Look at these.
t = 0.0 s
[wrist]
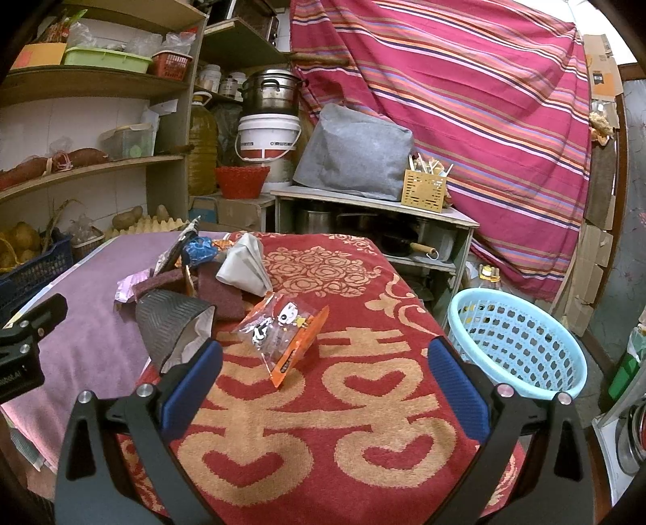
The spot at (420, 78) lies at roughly 89 cm from the camera.
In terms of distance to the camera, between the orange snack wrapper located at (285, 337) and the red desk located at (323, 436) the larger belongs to the orange snack wrapper.
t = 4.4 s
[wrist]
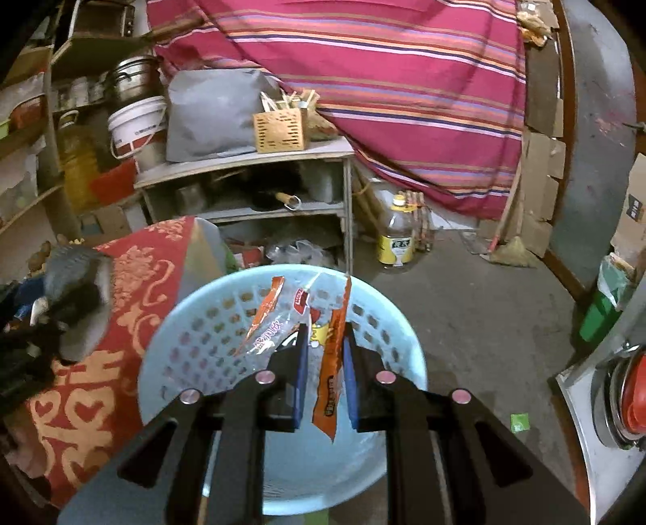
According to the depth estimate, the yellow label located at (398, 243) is 97 cm from the camera.
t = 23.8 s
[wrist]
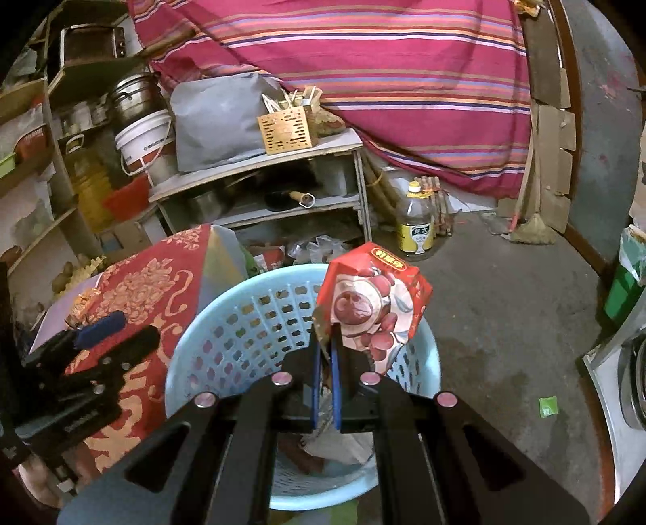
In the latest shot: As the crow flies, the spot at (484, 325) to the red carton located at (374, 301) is 80 cm.
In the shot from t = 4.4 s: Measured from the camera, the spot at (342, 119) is 88 cm away.
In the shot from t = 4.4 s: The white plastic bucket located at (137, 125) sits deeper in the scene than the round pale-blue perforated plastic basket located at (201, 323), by 43 cm.
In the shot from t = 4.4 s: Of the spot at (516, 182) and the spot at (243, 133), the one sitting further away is the spot at (516, 182).
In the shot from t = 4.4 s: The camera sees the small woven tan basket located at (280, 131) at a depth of 64 cm.
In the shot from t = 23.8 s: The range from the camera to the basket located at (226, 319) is 27 cm.
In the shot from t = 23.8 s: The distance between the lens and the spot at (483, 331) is 69 cm.
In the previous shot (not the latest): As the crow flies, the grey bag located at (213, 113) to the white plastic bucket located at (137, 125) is 42 cm.
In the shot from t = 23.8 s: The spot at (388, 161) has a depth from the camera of 104 cm.
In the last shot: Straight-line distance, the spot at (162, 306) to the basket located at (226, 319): 13 cm.
